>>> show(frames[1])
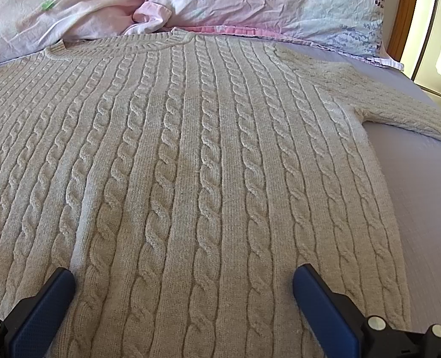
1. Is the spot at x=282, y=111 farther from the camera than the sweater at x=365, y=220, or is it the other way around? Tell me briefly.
The farther one is the spot at x=282, y=111.
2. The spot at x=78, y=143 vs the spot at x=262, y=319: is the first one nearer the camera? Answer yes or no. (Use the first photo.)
No
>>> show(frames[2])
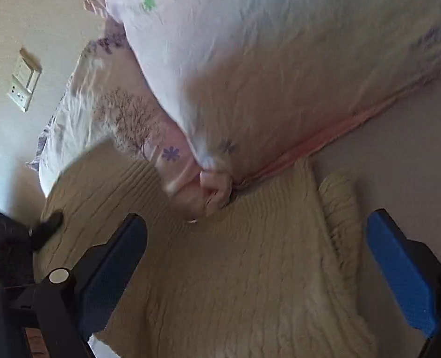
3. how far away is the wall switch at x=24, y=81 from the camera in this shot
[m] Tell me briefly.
Its depth is about 0.625 meters.
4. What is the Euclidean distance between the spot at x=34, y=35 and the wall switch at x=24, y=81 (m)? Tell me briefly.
approx 0.146 meters
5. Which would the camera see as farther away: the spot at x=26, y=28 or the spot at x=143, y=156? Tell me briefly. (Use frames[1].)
The spot at x=26, y=28, it's more distant.
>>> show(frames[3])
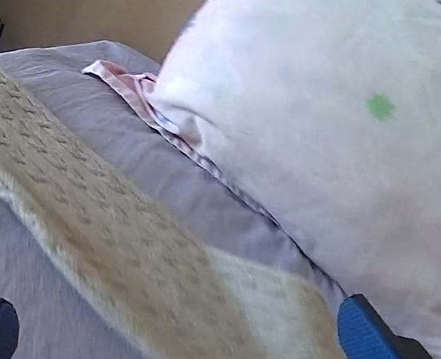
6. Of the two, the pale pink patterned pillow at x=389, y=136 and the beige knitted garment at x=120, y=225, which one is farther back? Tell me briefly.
It would be the pale pink patterned pillow.
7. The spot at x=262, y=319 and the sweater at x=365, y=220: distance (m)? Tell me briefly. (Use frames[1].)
Somewhere around 0.076 meters.
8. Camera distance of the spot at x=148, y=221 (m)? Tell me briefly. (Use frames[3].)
It's about 0.264 meters away.
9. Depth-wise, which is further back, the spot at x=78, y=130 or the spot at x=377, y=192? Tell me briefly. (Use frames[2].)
The spot at x=78, y=130 is the farther one.
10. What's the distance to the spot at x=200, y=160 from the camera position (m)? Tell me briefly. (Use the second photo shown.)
Estimated at 0.408 meters.
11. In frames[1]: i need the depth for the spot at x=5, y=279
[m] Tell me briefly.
The depth is 0.076 meters.
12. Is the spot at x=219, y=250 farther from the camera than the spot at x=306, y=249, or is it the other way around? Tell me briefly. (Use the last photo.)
It would be the spot at x=306, y=249.
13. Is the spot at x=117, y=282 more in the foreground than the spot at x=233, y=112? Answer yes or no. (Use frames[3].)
Yes
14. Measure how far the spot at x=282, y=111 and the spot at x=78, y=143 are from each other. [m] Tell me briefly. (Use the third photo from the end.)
My estimate is 0.132 meters.
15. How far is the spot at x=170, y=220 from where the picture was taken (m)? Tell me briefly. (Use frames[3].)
Roughly 0.279 meters.
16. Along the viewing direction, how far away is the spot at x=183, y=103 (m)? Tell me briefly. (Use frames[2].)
Around 0.352 meters.
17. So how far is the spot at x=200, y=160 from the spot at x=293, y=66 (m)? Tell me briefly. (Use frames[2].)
About 0.194 meters.
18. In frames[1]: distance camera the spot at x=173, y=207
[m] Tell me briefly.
Looks like 0.112 meters.
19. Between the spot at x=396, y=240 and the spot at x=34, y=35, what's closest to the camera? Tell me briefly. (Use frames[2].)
That's the spot at x=396, y=240.
